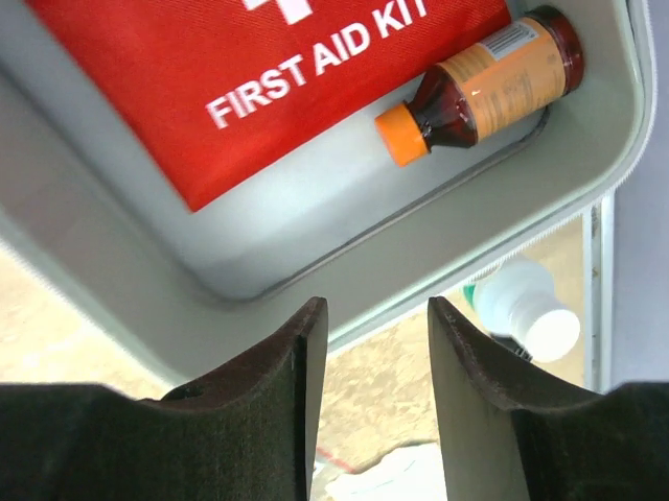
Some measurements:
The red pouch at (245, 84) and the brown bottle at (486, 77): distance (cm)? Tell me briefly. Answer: Looks like 11.2 cm.
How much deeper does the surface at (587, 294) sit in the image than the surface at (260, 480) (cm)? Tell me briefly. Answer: Around 27.8 cm, I think.
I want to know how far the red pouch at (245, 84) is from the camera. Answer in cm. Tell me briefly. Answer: I'd say 21.6 cm.
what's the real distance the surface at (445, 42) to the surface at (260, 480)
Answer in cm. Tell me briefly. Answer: Around 21.5 cm, point to point.
